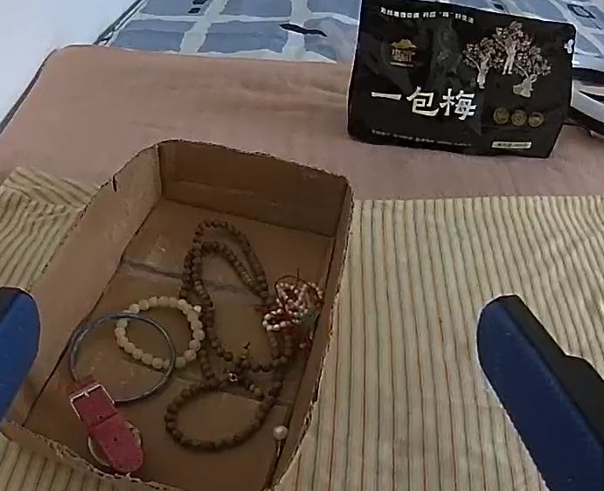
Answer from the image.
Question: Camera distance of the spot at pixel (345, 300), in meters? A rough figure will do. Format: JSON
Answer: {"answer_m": 0.40}

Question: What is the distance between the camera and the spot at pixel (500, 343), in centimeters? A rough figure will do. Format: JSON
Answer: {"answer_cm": 11}

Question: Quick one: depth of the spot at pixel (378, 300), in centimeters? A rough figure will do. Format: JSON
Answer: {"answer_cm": 40}

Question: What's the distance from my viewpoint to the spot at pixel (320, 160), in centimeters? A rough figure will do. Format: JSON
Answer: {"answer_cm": 53}

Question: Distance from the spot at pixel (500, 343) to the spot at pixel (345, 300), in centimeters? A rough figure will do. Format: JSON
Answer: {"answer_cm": 30}

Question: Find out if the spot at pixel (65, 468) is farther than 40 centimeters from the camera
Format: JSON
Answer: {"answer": false}

